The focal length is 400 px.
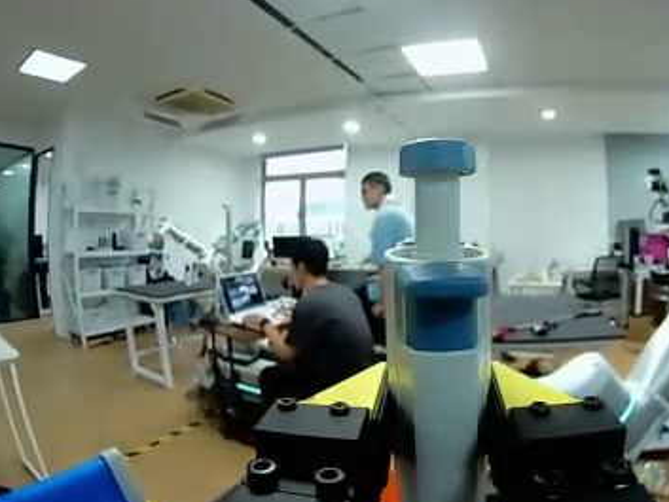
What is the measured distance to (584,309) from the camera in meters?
2.00

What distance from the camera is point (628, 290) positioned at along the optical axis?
12.564 feet

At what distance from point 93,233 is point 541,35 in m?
4.93

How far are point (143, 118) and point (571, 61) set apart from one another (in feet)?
15.38

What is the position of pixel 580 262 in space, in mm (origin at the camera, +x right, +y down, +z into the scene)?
(3130, 197, 4484)

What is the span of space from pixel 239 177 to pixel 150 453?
5.05 m

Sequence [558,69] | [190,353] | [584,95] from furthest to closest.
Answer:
[190,353]
[584,95]
[558,69]

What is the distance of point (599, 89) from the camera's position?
292.2cm

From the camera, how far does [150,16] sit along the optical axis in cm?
219.2

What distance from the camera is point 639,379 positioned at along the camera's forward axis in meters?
0.44

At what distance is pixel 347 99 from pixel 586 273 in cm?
346.8

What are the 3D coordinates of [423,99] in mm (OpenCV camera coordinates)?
(846, -1510, 3737)

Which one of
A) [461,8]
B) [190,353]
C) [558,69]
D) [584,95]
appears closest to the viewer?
[461,8]

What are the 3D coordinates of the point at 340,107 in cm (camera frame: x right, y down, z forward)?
(1.8, -150.3, 406.7)

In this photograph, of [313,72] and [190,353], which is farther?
[190,353]

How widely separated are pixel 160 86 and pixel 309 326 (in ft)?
9.83

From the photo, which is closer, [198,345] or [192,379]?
[192,379]

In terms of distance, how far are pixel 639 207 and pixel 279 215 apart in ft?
16.95

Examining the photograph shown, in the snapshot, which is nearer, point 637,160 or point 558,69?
point 558,69

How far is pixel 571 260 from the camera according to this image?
4.53 m

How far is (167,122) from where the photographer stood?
14.292 ft

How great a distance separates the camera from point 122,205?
14.647 ft

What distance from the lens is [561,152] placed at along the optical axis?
4.51 m
